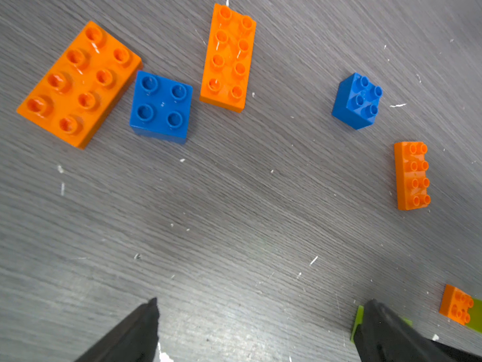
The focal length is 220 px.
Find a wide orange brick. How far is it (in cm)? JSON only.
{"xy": [78, 84], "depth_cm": 12.5}
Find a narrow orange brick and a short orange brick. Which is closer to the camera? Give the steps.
Narrow orange brick: at (227, 57), depth ~ 15.5 cm
Short orange brick: at (412, 175), depth ~ 22.0 cm
Compare the depths: 15.5 < 22.0
Closer: narrow orange brick
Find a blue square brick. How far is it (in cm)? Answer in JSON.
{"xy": [160, 107], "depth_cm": 13.1}
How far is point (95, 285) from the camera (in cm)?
13.4
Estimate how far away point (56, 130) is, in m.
0.12
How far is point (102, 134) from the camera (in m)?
0.14
